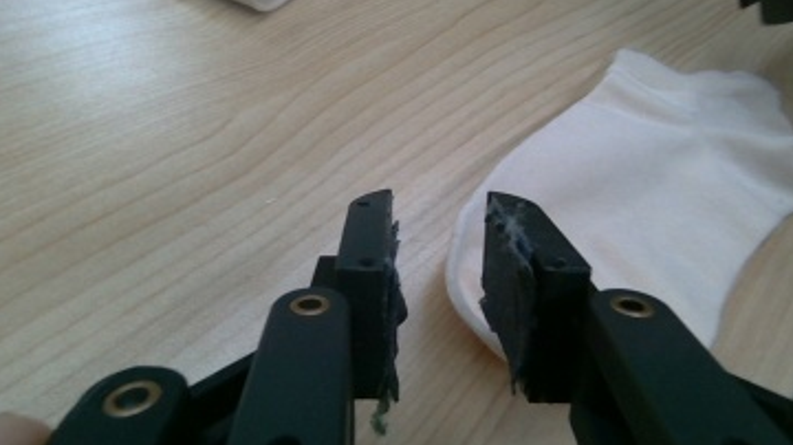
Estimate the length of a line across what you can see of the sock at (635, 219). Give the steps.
True size ≈ 8.2 cm
Edges: (533, 135), (726, 295)
Apparent size = √((726 − 533)² + (295 − 135)²) = 251 px
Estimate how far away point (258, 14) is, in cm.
18.9
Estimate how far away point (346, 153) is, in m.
0.16
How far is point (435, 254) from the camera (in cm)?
14.2
